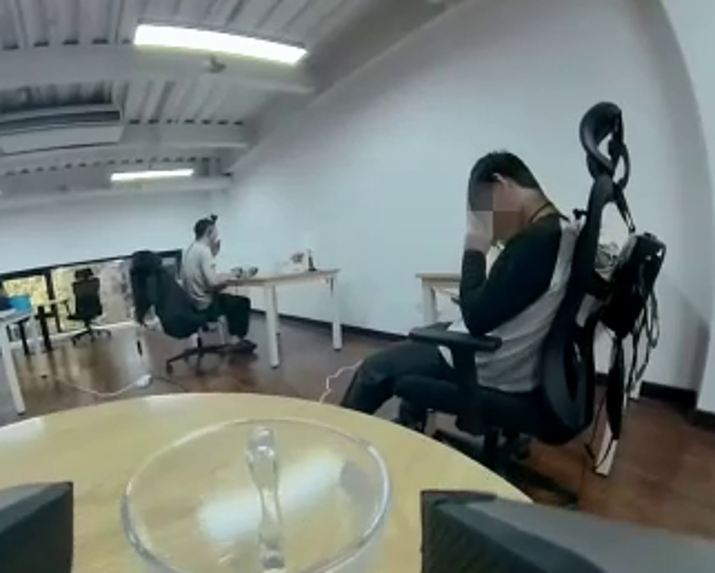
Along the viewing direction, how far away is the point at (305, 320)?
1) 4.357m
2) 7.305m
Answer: 1
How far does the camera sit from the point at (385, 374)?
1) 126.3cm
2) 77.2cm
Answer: 1
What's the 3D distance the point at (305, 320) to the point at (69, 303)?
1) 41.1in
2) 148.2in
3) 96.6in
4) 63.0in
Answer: 2
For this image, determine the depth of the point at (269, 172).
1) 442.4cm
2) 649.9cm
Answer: 1
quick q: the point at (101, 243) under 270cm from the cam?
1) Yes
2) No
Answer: 2
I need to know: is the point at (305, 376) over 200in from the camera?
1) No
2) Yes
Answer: 1
